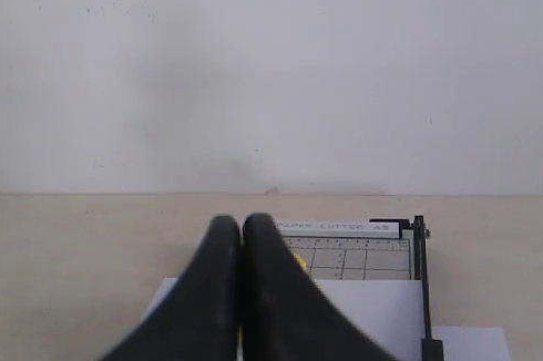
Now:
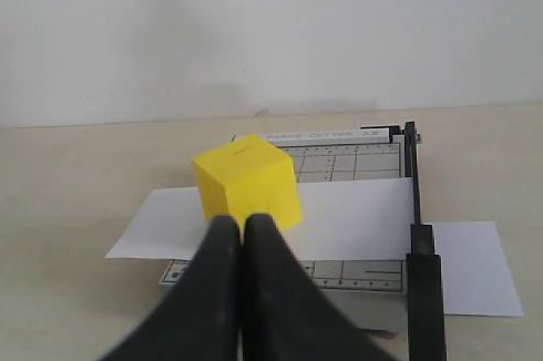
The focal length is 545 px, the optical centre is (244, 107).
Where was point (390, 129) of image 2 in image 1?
[400, 223]
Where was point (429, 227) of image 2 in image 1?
[439, 343]
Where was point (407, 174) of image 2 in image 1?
[416, 275]
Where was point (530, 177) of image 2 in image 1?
[538, 282]
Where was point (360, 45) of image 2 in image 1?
[370, 132]
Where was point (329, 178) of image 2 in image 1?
[340, 276]
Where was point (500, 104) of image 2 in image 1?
[507, 196]
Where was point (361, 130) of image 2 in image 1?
[371, 223]
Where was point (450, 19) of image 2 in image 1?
[458, 112]
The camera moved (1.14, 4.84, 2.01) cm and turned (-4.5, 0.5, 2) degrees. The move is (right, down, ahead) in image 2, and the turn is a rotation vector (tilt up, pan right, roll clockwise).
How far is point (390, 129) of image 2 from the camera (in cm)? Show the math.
Match in image 1: (400, 223)
Lens distortion: small
With the camera's turn undone = (400, 223) rotated by (4.5, -0.5, -2) degrees = (396, 173)
Parallax in y = 173 - 129 = 44 px
Pixels from centre = 173 - 107 = 66 px
Depth = (focal length * move down - pixels from centre * move ahead) / parallax = (545 * 4.84 - 66 * 2.01) / 44 = (2637.8 - 132.66) / 44 = 2505.14 / 44 = 56.9 cm
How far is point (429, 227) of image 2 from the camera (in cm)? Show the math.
Match in image 1: (439, 343)
Lens distortion: small
With the camera's turn undone = (439, 343) rotated by (4.5, -0.5, -2) degrees = (435, 287)
Parallax in y = 287 - 227 = 60 px
Pixels from centre = 287 - 107 = 180 px
Depth = (focal length * move down - pixels from centre * move ahead) / parallax = (545 * 4.84 - 180 * 2.01) / 60 = (2637.8 - 361.8) / 60 = 2276 / 60 = 37.9 cm
